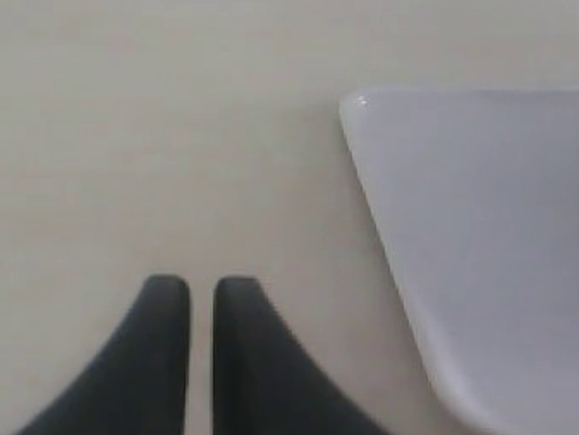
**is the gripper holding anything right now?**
no, there's nothing visible between its fingers.

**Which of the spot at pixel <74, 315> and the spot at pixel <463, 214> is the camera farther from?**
The spot at pixel <463, 214> is the more distant one.

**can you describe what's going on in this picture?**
it's a blurry close view of a pale beige surface with a smooth whitish, tray-like object on the right. two dark gripper fingers reach in from the bottom with a narrow gap between them. not much else is in view.

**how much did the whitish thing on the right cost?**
can't tell from a photo.

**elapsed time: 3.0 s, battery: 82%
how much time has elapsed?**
3.0 seconds have elapsed.

